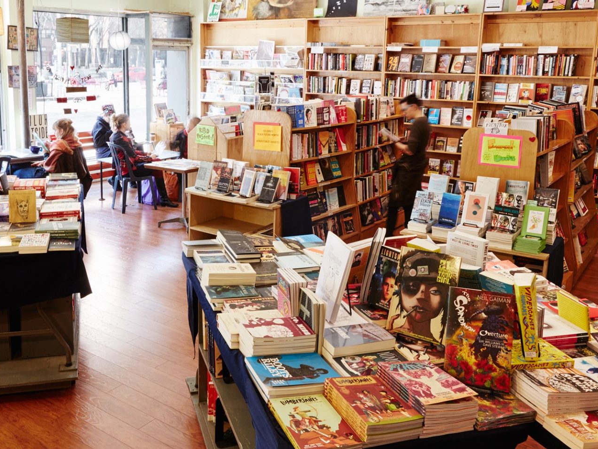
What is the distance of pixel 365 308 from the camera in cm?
285

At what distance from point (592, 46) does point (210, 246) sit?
6526mm

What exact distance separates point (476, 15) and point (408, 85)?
1312mm

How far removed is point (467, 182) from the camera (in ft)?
16.0

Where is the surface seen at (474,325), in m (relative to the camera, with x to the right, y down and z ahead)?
(0.63, 0.36, 2.31)

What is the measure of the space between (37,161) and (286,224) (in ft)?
13.7

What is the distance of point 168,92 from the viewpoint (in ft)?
38.8

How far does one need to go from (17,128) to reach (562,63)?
771 cm

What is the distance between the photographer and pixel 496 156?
483 centimetres

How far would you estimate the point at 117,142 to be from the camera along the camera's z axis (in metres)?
8.36

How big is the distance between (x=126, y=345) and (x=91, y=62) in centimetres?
730

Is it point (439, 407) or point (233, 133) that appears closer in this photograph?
point (439, 407)

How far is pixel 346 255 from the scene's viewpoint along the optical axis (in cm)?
237

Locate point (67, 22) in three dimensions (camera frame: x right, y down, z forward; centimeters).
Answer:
(-353, -307, 930)

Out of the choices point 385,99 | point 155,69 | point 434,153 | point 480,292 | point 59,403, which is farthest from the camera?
point 155,69

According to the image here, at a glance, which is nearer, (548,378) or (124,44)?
(548,378)

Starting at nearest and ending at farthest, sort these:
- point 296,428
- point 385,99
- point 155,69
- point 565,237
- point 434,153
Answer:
point 296,428
point 565,237
point 385,99
point 434,153
point 155,69

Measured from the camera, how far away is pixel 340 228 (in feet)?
22.6

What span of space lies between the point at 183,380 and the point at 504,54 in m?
6.76

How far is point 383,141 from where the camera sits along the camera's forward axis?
776 cm

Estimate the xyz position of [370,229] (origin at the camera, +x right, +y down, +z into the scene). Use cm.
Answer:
(84, 6, 756)

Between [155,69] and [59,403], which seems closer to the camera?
[59,403]

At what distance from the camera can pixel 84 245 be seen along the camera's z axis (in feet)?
16.6
